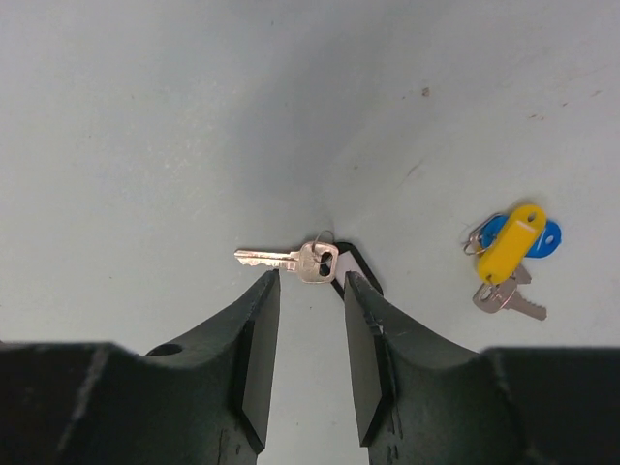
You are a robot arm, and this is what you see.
<question>If a push sent the yellow-headed key at column 526, row 223 sliding toward the silver key at column 304, row 262, which direction would it head from the camera's viewpoint, left or right?
A) left
B) right</question>
<answer>A)</answer>
<question>After img = np.fliplr(img), which side of the yellow-headed key at column 526, row 223 is the silver key at column 304, row 262 on, left or right?
A) left
B) right</question>
<answer>B)</answer>
